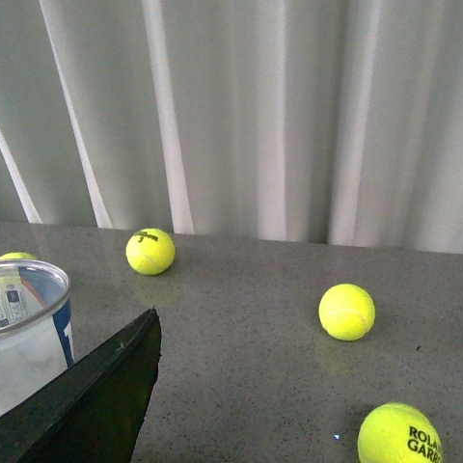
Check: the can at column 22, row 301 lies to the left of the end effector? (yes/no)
yes
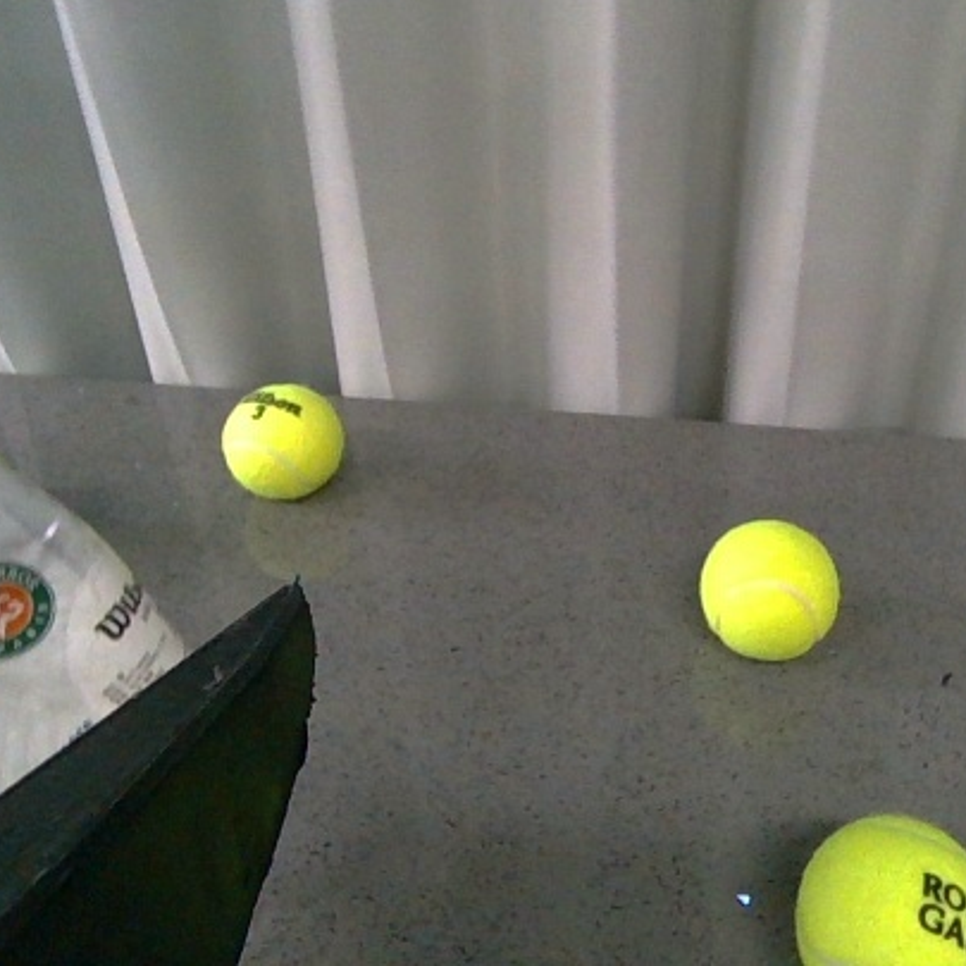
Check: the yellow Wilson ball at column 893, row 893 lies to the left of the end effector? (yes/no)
no
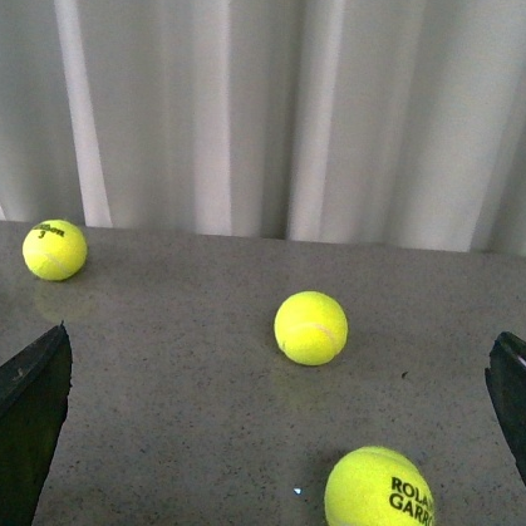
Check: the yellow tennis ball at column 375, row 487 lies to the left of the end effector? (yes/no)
no
